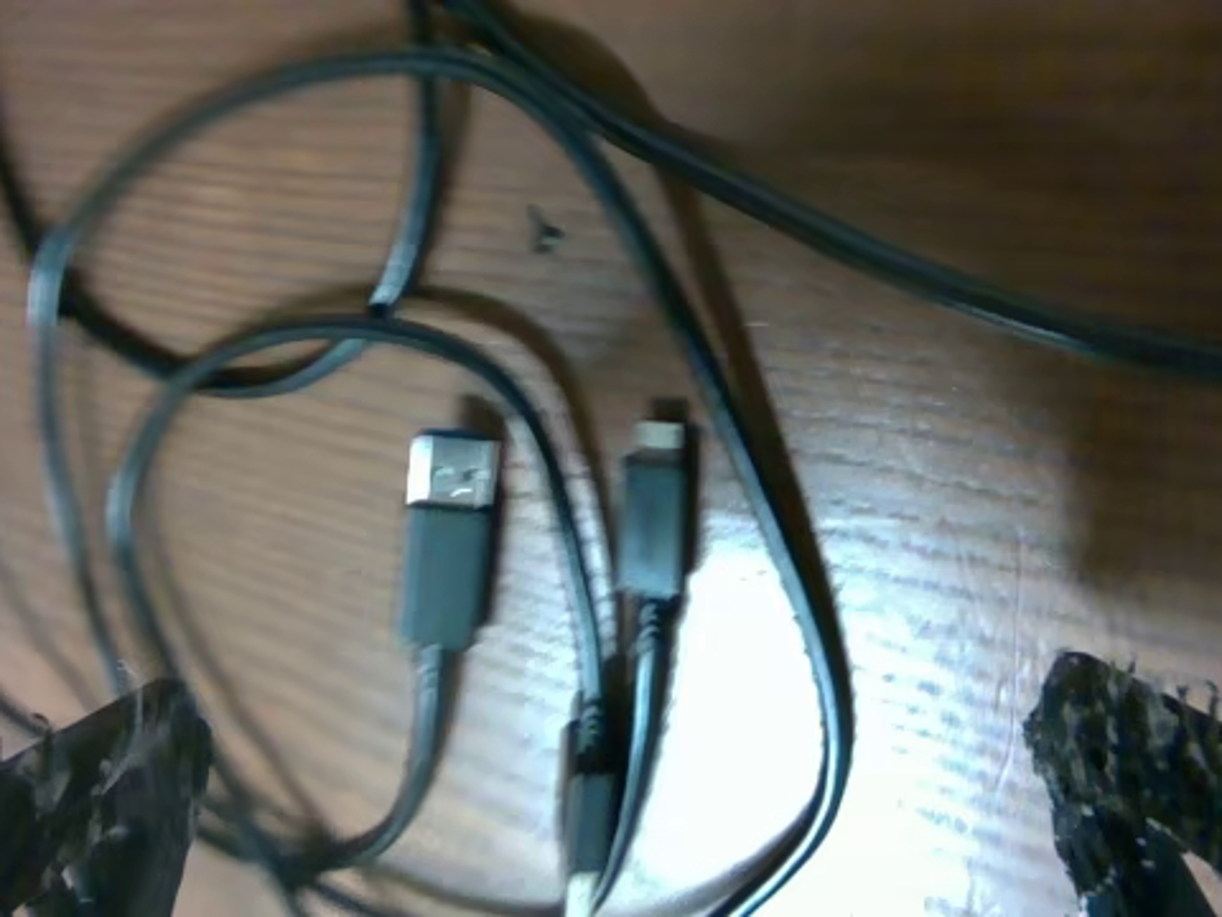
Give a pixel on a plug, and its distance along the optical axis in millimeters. (449, 520), 142 millimeters
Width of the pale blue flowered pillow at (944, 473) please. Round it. pale blue flowered pillow not visible
